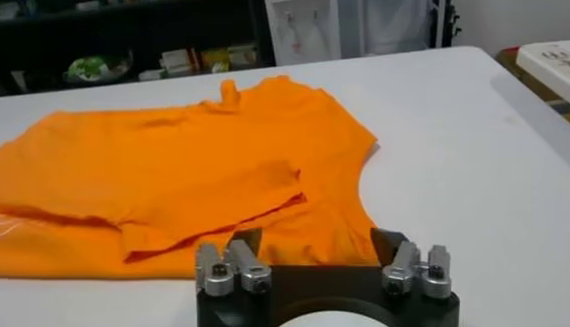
Q1. Point to any orange hem, then give the depth in m. If something is missing from the image, reply 'n/a'.
A1. 307,234, 0.261 meters

